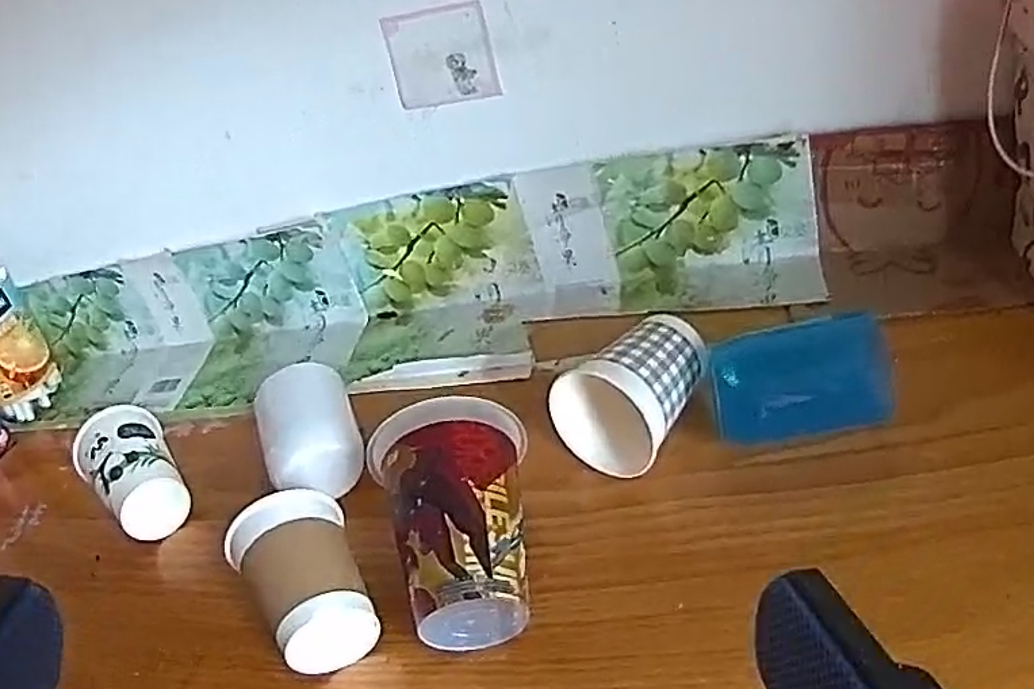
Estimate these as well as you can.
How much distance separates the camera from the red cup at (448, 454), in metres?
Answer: The red cup at (448, 454) sits about 0.43 metres away.
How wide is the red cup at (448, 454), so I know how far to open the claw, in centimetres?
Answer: Roughly 7 centimetres.
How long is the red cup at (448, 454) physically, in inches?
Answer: Looks like 5 inches.
